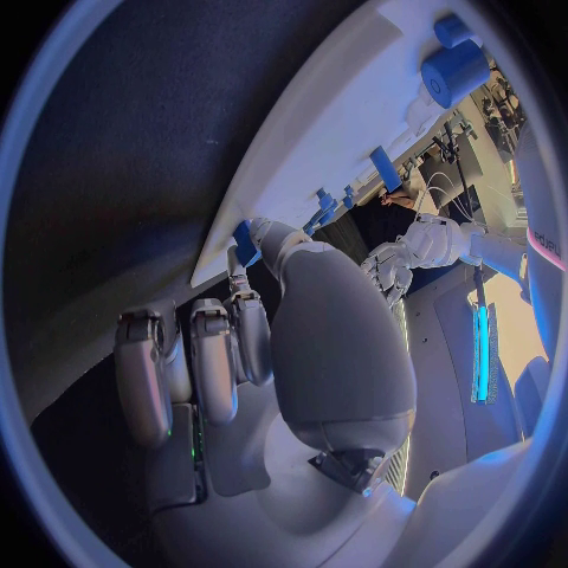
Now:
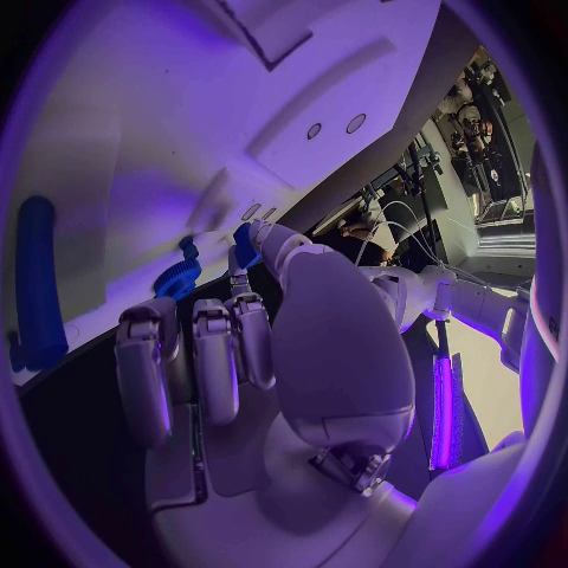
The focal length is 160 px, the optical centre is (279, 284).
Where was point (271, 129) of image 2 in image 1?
[396, 145]
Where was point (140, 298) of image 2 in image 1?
[298, 229]
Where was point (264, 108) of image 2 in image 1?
[398, 139]
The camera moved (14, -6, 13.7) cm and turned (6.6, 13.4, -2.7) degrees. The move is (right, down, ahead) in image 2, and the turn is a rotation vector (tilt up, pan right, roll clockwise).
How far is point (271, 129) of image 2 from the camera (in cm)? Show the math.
In image 1: (396, 145)
Lens distortion: too large to triangulate
Depth ≈ 8.0 cm
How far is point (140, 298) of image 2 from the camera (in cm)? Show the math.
In image 1: (298, 229)
Lens distortion: too large to triangulate
Depth ≈ 14.9 cm
